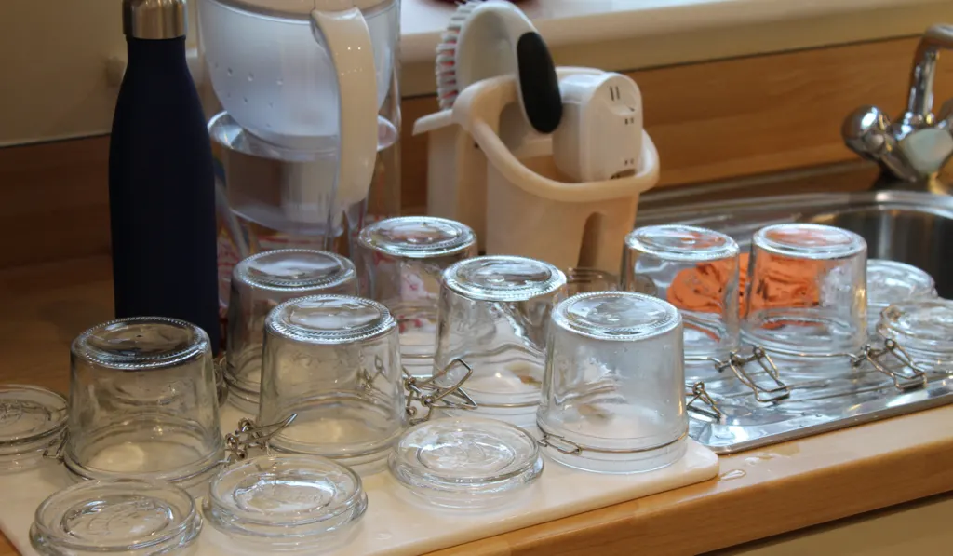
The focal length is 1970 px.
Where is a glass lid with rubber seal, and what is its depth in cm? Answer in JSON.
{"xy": [286, 502], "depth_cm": 118.3}
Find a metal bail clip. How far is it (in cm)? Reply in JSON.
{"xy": [436, 393], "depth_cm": 131.5}
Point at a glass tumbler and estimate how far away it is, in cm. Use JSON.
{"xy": [614, 384], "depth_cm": 127.6}
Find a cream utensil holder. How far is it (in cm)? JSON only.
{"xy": [525, 184], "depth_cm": 147.6}
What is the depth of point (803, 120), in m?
2.019
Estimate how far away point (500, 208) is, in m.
1.513
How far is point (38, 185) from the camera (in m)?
1.563
